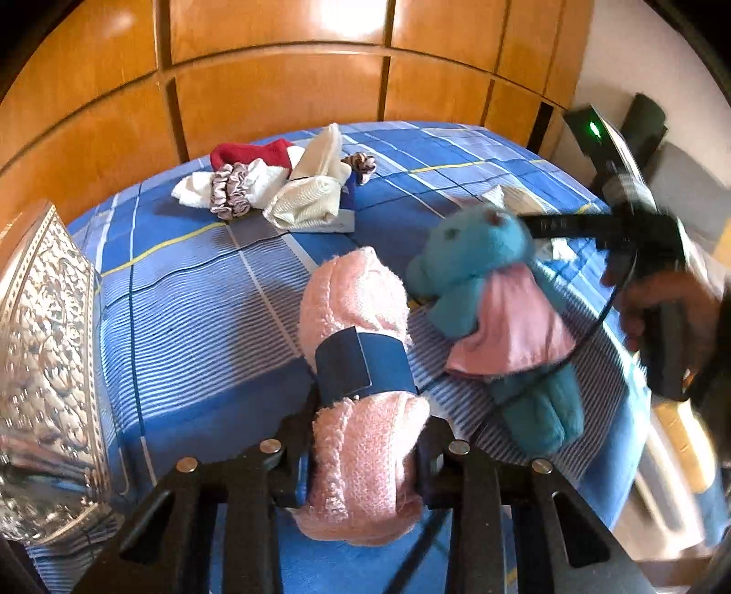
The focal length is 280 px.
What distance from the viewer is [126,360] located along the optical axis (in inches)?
4.85

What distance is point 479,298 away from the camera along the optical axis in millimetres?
138

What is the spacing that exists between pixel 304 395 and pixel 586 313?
0.22 metres

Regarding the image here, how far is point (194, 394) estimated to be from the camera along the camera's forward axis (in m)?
0.12

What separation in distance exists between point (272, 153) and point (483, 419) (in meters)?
0.29

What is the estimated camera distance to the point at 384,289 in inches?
4.94

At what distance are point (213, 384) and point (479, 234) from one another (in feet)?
0.53

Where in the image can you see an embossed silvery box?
(46, 366)

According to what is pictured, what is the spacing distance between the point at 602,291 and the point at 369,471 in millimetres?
278

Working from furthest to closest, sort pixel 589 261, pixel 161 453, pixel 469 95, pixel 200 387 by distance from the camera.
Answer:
pixel 469 95
pixel 589 261
pixel 200 387
pixel 161 453

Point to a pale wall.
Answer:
(603,69)

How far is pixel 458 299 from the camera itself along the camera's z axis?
144 mm

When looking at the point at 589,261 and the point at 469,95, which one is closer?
the point at 589,261

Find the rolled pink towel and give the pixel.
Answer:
(361, 366)

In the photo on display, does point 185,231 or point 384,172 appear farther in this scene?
point 384,172

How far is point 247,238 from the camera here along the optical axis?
0.20 m

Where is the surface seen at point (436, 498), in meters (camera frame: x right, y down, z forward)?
(0.020, 0.050, 0.065)

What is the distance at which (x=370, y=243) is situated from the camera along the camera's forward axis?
209mm

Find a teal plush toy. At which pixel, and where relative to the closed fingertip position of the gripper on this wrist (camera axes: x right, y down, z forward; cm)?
[498, 311], offset (6.9, -3.9, 0.1)

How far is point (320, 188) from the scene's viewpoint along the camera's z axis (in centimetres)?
16.7

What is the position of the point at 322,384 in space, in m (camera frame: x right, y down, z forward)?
(-0.016, 0.025, 0.106)
